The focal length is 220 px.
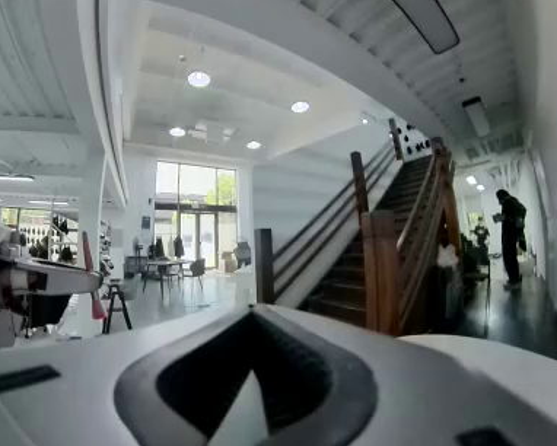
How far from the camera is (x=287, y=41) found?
3.696 feet

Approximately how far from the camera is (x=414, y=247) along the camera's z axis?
171.5 centimetres

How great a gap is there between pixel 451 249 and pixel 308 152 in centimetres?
227.0

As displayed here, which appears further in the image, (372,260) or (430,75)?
(430,75)

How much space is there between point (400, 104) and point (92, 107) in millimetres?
3037

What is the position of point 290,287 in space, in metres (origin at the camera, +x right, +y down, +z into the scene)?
(0.154, 0.784, 2.635)

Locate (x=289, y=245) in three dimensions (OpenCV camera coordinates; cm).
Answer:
(13.5, 27.8, 269.8)

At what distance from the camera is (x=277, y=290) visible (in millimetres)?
2518

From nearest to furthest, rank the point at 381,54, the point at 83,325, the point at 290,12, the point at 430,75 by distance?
the point at 290,12, the point at 381,54, the point at 430,75, the point at 83,325

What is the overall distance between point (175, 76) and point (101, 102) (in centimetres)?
412.5

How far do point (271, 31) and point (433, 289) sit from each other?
8.954 ft

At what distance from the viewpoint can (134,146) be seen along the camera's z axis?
19.623 ft

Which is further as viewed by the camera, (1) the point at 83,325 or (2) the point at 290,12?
(1) the point at 83,325

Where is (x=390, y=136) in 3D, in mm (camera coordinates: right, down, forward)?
(2888, -2146, 5070)

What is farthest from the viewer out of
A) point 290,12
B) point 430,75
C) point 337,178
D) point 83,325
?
point 337,178

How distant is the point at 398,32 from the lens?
122.2 cm

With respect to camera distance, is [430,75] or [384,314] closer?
[384,314]

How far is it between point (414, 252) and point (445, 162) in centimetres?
181.7

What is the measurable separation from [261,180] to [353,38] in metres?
1.758

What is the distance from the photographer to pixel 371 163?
13.305 feet

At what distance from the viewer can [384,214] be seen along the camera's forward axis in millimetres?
1273

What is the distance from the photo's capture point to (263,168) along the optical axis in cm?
263.7

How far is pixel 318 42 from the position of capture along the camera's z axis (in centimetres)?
121.3
